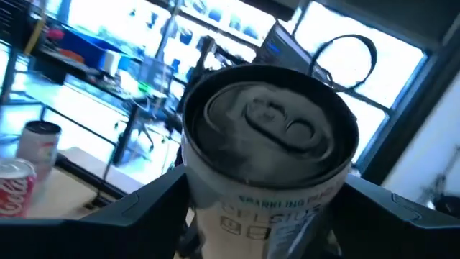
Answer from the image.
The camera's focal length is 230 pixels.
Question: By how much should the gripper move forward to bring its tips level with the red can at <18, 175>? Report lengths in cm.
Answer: 19.6 centimetres

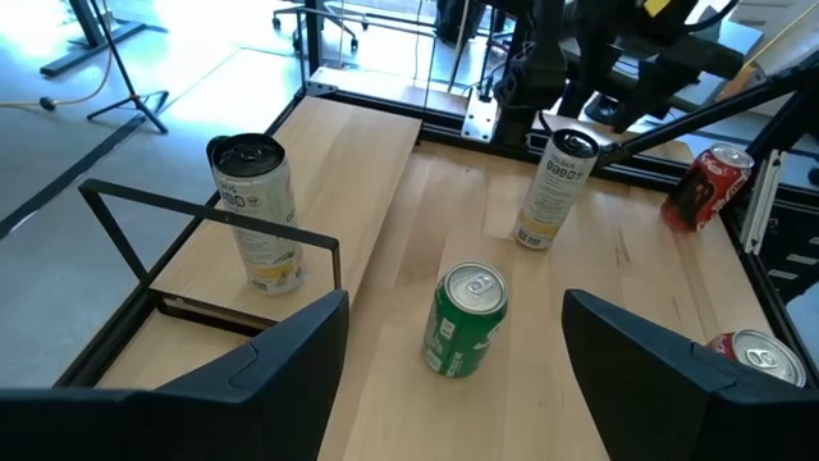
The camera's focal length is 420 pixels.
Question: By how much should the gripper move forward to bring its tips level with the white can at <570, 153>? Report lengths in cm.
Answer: 34.4 centimetres

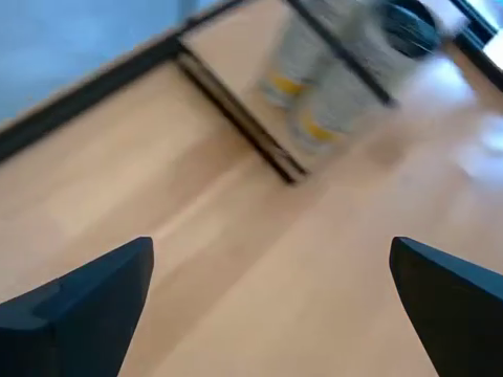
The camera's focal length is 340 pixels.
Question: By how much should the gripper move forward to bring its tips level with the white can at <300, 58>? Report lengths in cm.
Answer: 22.3 centimetres

